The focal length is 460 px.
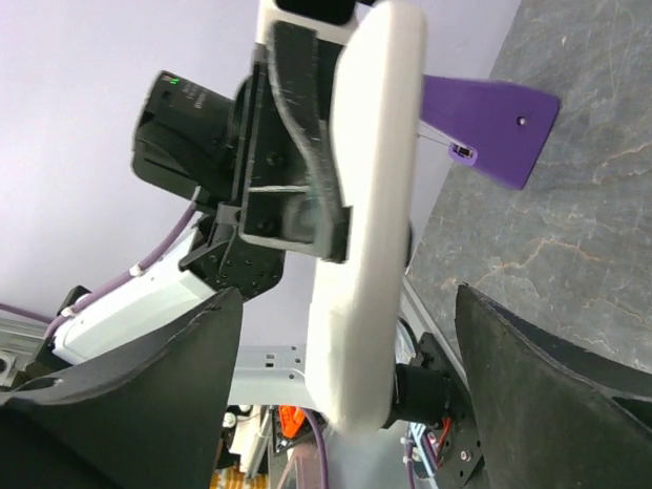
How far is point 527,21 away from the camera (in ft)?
1.904

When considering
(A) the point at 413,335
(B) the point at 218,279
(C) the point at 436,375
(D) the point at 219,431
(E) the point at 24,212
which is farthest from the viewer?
(E) the point at 24,212

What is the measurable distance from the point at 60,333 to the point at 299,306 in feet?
1.436

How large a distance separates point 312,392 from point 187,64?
1.996 feet

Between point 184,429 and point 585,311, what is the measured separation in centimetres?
36.5

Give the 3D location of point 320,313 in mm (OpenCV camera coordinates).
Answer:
(-2, 24, 158)

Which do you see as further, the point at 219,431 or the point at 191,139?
the point at 191,139

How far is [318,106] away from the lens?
0.188 metres

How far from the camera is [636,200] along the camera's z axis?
347 mm

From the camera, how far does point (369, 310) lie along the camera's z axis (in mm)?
131

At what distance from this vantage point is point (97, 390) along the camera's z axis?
0.071 meters

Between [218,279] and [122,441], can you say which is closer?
[122,441]

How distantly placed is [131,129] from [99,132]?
0.145ft

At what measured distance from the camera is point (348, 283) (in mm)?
137

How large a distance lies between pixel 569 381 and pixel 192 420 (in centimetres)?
8.0

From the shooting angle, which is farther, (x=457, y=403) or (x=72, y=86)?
(x=72, y=86)

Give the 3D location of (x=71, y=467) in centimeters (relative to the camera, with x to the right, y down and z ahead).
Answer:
(-3.4, 3.0, 6.2)

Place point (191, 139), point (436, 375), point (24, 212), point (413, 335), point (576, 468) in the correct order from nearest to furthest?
1. point (576, 468)
2. point (191, 139)
3. point (436, 375)
4. point (413, 335)
5. point (24, 212)

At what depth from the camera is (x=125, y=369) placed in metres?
0.084

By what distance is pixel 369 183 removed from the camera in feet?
0.437

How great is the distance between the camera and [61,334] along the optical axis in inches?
16.39

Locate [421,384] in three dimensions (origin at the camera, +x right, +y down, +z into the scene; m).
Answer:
(0.107, 0.156, 0.498)

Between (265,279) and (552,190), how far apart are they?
0.305 metres
